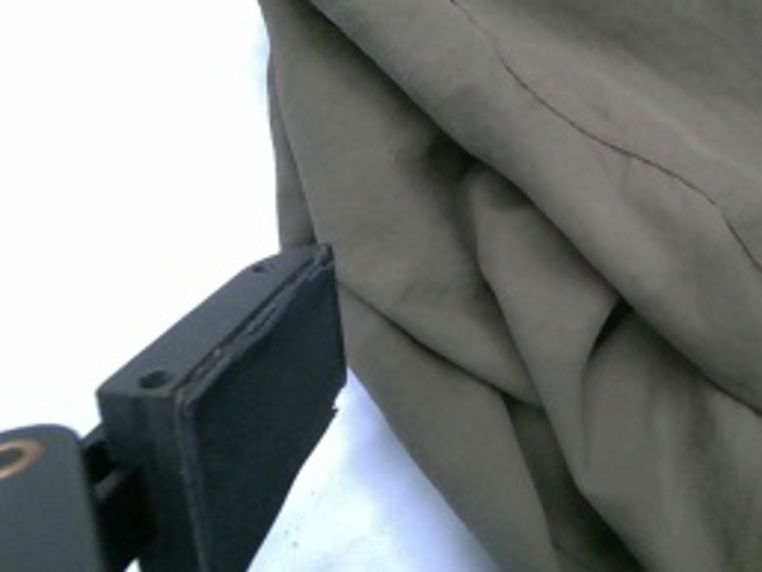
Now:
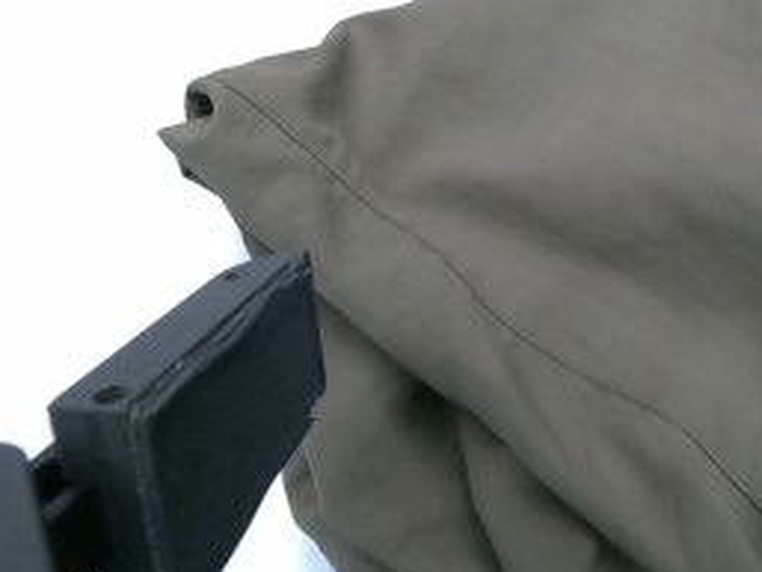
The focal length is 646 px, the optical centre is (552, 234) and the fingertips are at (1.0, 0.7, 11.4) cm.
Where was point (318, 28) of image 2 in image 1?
out of view
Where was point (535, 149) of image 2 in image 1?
out of view
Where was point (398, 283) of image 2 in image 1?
[417, 13]
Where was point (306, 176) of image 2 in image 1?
out of view
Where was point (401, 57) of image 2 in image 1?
out of view
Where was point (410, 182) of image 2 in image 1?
out of view
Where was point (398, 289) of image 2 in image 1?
[417, 19]
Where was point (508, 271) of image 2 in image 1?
[531, 47]
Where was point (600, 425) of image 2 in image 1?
[621, 188]
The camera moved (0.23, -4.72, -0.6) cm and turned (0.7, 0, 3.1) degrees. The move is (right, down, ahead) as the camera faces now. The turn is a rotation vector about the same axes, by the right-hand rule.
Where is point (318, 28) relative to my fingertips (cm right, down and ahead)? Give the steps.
Match in image 1: out of view, so can't triangulate
Depth ≈ 20.2 cm
Right of the camera = (x − centre x) × depth / focal length = (318 − 552) × 20.2 / 646 = -7.3 cm
Down from the camera = (y − centre y) × depth / focal length = (28 − 234) × 20.2 / 646 = -6.4 cm
From the fingertips = (right, down, depth) − fingertips = (-7.3, -6.4, 20.2) − (1.0, 0.7, 11.4) = (-8.3, -7.1, 8.8) cm
Between the fingers? no
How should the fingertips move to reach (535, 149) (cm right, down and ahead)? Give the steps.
Match in image 1: out of view, so can't triangulate
Depth ≈ 14.7 cm
Right of the camera = (x − centre x) × depth / focal length = (535 − 552) × 14.7 / 646 = -0.4 cm
Down from the camera = (y − centre y) × depth / focal length = (149 − 234) × 14.7 / 646 = -1.9 cm
From the fingertips = (right, down, depth) − fingertips = (-0.4, -1.9, 14.7) − (1.0, 0.7, 11.4) = (-1.4, -2.6, 3.3) cm
Between the fingers? no
